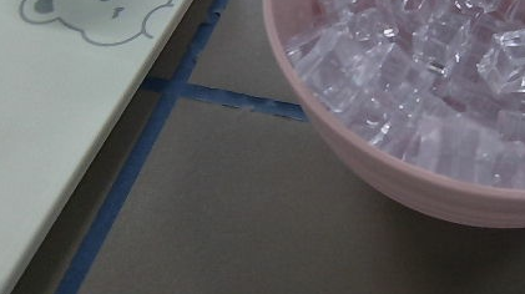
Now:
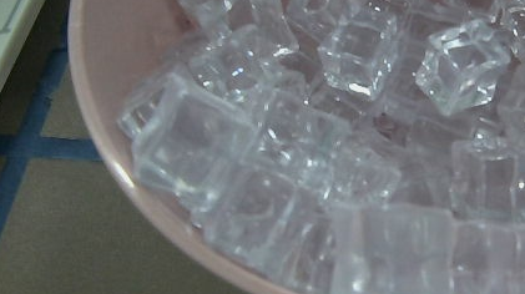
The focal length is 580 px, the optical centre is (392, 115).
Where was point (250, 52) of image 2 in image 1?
[371, 25]
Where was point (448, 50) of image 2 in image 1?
[505, 46]
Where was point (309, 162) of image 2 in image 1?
[406, 97]
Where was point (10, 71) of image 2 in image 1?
[170, 33]
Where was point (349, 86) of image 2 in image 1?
[429, 66]
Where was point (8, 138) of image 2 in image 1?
[165, 80]
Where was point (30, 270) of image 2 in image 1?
[174, 172]
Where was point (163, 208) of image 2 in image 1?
[318, 101]
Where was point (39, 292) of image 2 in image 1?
[179, 187]
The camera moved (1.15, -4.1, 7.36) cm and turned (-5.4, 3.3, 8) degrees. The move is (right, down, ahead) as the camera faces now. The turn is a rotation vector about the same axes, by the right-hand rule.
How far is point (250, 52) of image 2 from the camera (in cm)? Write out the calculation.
In image 1: (371, 25)
Lens distortion: small
Corrected for the turn = (371, 25) rotated by (5.4, -3.3, -8) degrees = (320, -26)
Shift in y = -26 − 52 = -78 px
Pixels from centre = -26 − 115 = -141 px
Depth = (focal length × move down − pixels from centre × move ahead) ÷ shift = (580 × (-4.1) − (-141) × 7.36) ÷ (-78) = (-2378 − (-1037.76)) ÷ (-78) = -1340.24 ÷ (-78) = 17.2 cm
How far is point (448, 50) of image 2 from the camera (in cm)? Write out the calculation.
In image 1: (505, 46)
Lens distortion: small
Corrected for the turn = (505, 46) rotated by (5.4, -3.3, -8) degrees = (458, -22)
Shift in y = -22 − 50 = -72 px
Pixels from centre = -22 − 115 = -137 px
Depth = (focal length × move down − pixels from centre × move ahead) ÷ shift = (580 × (-4.1) − (-137) × 7.36) ÷ (-72) = (-2378 − (-1008.32)) ÷ (-72) = -1369.68 ÷ (-72) = 19.0 cm
